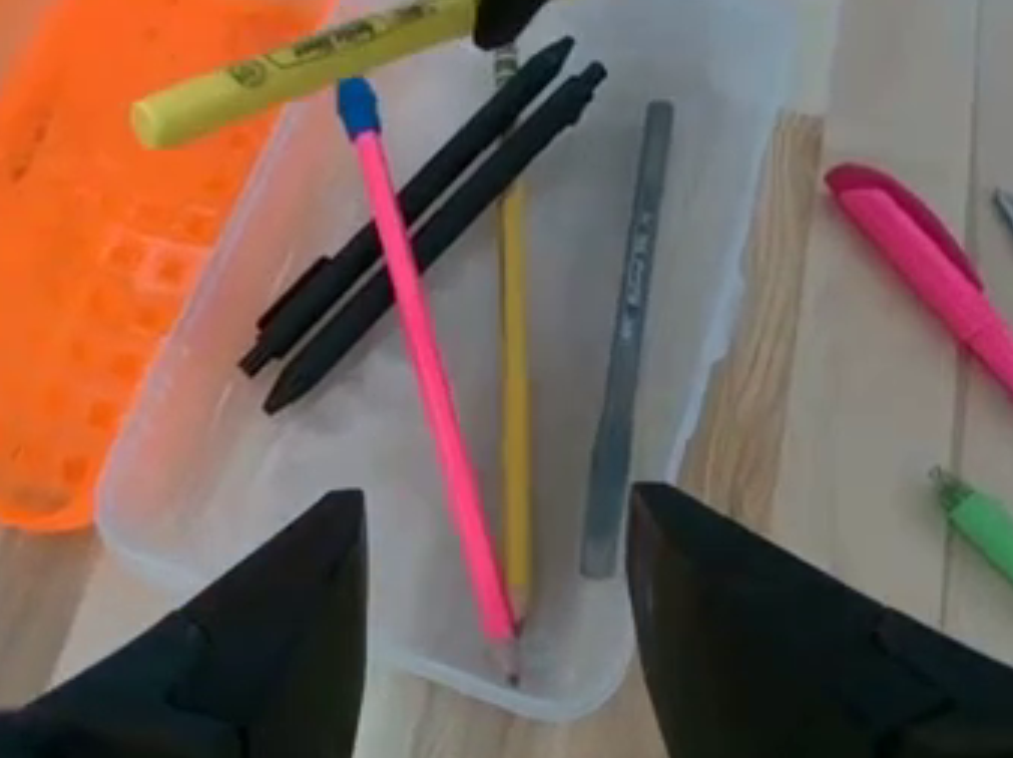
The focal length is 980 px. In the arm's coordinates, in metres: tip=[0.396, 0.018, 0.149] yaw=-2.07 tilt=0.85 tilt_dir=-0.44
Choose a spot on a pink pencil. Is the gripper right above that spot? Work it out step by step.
Pink pencil: pixel (428, 374)
Going straight down, the gripper lands at: (504, 711)
Error right in the image ~ -0.017 m
Error up in the image ~ 0.088 m
Image right, in the arm's axes = (cos(yaw), sin(yaw)) = (cos(-2.07), sin(-2.07)) = (-0.479, -0.878)
Image up, in the arm's axes = (-sin(yaw), cos(yaw)) = (0.878, -0.479)
Move = error right * image right + error up * image up = -0.017 * (-0.479, -0.878) + 0.088 * (0.878, -0.479) = (0.085, -0.027) m
New position = tip + move = (0.396, 0.018) + (0.085, -0.027) = (0.481, -0.009) m
Length of the move = sqrt(0.085**2 + (-0.027)**2) = 0.089 m
Lined up (within 0.02 m)? 0.089 >= 0.02, so no
